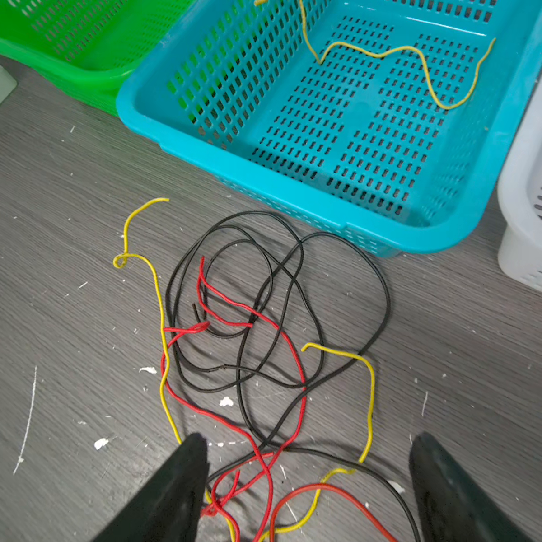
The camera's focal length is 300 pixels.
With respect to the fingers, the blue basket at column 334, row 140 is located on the right.
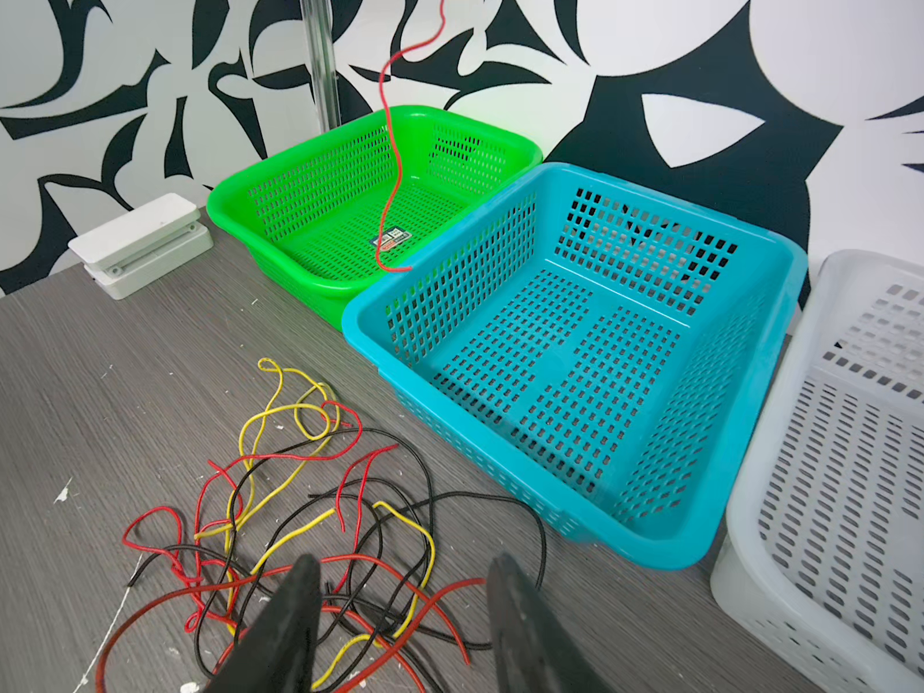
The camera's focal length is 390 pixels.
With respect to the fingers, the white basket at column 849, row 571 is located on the right.
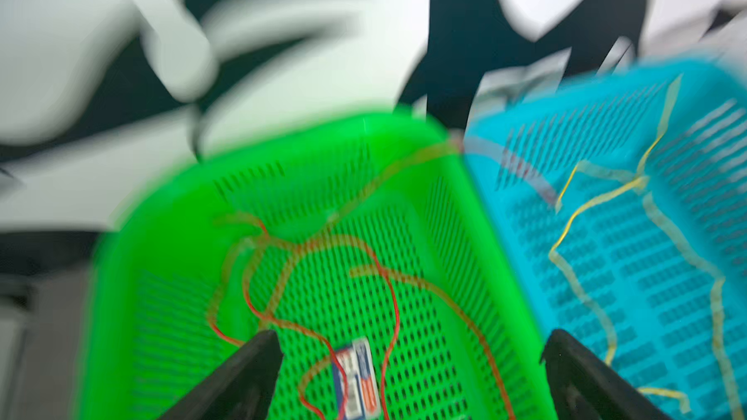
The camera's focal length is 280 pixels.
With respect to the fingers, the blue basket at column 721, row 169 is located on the right.
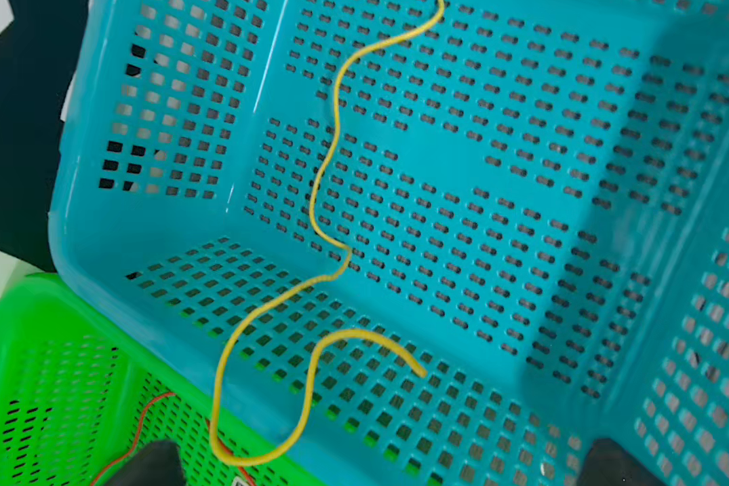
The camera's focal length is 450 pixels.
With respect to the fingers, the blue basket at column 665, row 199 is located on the right.
